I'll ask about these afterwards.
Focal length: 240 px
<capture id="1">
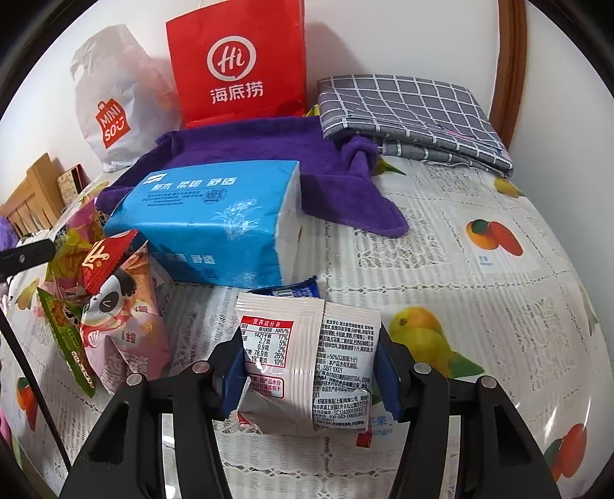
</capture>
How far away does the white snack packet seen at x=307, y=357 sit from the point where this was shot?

8.5 cm.

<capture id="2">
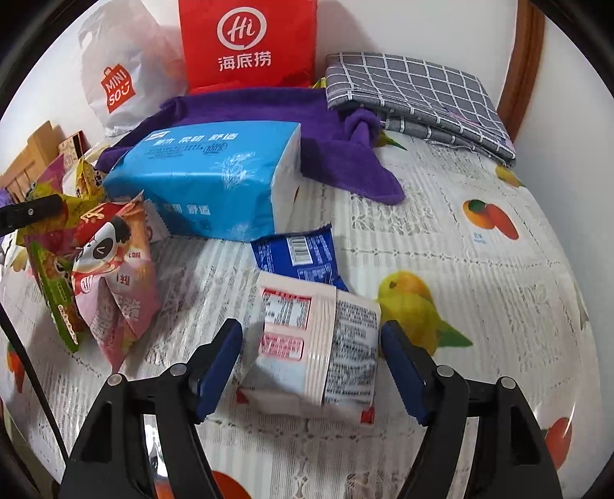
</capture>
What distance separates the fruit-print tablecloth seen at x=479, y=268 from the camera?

15.5 cm.

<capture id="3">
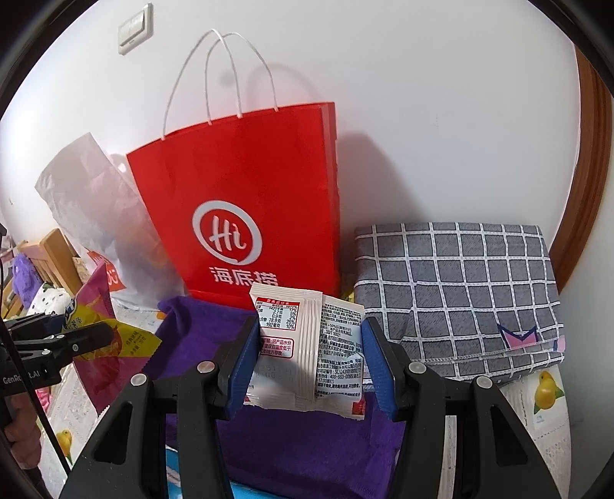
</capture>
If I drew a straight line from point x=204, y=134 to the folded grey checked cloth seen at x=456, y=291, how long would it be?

33.1 cm.

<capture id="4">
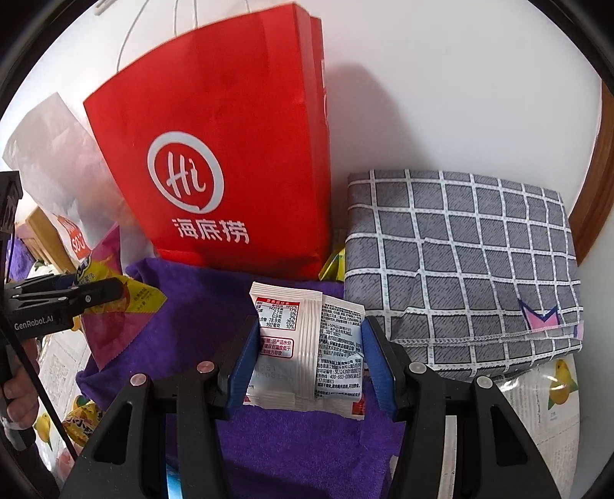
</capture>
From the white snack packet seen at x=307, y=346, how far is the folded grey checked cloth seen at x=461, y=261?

18.4 cm.

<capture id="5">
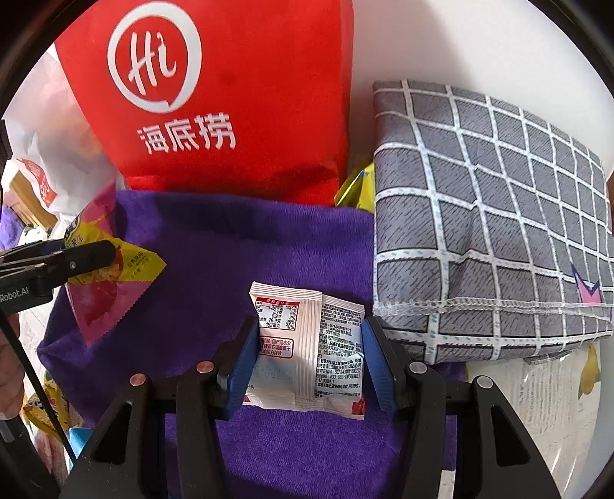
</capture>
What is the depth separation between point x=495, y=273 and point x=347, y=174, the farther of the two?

6.6 cm.

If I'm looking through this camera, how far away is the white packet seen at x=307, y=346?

10.6 cm.

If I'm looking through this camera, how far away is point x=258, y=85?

9.6 cm.

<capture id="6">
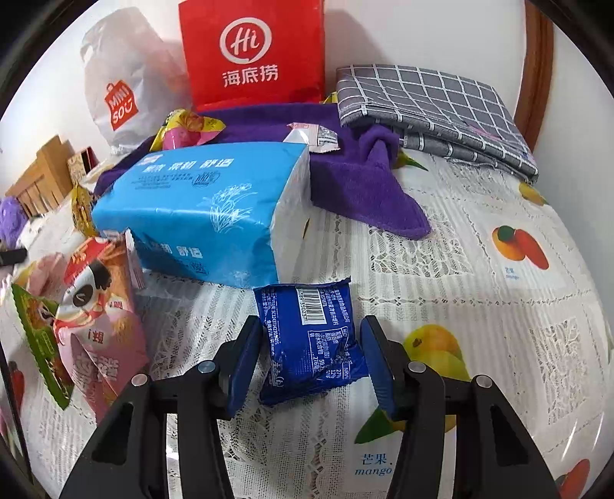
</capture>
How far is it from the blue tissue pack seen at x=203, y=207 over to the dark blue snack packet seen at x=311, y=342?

8.0 cm.

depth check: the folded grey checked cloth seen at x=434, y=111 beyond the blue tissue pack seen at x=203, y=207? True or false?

True.

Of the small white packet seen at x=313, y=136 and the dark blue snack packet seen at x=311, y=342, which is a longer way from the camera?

The small white packet.

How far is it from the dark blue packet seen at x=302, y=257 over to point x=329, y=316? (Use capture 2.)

4.2 cm.

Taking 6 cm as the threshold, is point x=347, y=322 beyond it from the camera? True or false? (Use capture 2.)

True.

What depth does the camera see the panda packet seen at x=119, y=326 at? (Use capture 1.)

9.1 cm.

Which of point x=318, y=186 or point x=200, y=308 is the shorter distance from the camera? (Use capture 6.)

Point x=200, y=308.

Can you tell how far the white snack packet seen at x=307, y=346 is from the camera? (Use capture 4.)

10.3 cm.

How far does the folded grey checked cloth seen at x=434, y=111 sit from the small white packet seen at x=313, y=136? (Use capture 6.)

18.6 cm.

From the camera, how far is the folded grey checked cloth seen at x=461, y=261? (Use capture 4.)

20.2 cm.

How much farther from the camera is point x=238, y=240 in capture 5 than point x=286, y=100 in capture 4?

5.7 cm.

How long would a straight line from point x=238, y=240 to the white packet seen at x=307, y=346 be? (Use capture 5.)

10.7 cm.

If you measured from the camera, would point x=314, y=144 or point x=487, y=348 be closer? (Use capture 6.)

Point x=487, y=348.

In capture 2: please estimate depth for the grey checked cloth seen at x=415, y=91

28.4 cm.

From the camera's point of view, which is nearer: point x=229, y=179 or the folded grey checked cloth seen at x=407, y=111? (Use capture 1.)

Point x=229, y=179.

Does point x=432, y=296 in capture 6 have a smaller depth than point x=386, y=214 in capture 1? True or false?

True.

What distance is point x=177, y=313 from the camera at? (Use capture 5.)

15.4 cm.

